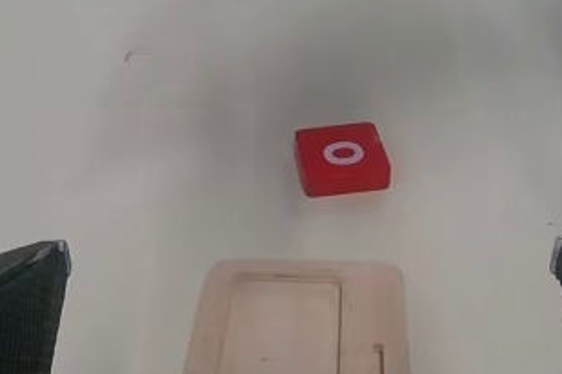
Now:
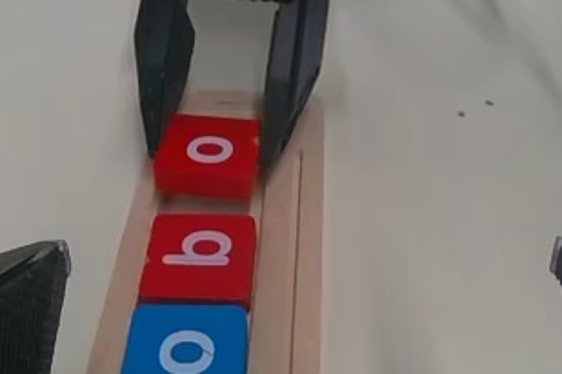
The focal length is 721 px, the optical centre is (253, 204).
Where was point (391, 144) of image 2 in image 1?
[496, 331]
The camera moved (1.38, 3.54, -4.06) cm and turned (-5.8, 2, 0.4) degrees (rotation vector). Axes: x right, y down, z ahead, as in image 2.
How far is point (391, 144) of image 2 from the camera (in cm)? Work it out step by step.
Match in image 1: (496, 331)
Lens distortion: small
With the camera's turn undone = (496, 331) rotated by (5.8, -2, -0.4) degrees = (466, 254)
Shift in y = 254 − 144 = 110 px
Pixels from centre = 254 − 204 = 50 px
Depth = (focal length × move down − pixels from centre × move ahead) ÷ shift = (721 × 3.54 − 50 × (-4.06)) ÷ 110 = (2552.34 − (-203)) ÷ 110 = 2755.34 ÷ 110 = 25.0 cm
